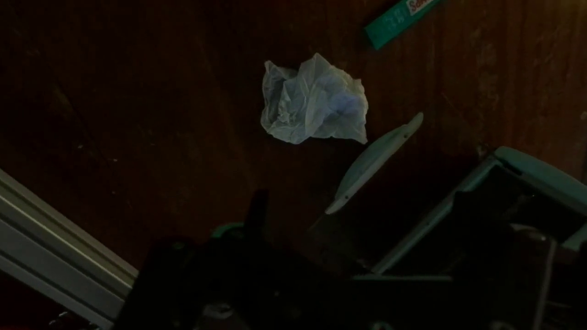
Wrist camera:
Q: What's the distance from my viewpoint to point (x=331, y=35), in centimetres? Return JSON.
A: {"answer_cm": 42.3}
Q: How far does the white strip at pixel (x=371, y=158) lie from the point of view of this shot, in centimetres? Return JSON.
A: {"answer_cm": 48.1}
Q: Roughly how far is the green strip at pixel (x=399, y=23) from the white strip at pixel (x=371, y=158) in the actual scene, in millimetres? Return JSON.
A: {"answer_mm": 180}
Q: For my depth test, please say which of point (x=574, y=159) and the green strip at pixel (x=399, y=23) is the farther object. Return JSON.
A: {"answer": "point (x=574, y=159)"}
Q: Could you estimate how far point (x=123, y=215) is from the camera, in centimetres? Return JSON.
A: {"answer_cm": 46.7}
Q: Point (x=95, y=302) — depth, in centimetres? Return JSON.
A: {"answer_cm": 47.0}
